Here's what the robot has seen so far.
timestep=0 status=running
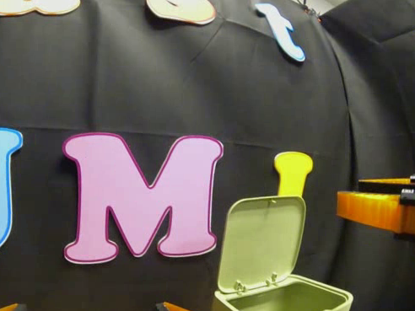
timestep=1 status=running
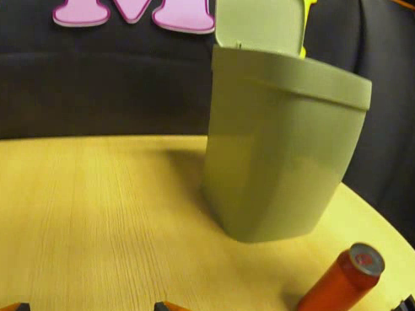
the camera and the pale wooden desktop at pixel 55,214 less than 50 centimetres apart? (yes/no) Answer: yes
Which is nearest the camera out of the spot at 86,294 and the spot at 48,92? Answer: the spot at 86,294
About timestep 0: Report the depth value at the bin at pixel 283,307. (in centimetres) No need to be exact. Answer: 51 centimetres
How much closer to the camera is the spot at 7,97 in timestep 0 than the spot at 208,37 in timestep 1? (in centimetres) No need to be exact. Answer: 17 centimetres
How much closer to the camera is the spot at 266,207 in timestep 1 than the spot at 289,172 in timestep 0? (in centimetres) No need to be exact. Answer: 42 centimetres
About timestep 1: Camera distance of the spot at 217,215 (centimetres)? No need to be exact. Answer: 42 centimetres
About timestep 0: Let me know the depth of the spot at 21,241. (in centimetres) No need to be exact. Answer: 42 centimetres
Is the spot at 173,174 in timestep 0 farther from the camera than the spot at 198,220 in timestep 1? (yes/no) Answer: yes
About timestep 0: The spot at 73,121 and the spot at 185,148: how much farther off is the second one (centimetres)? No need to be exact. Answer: 13 centimetres
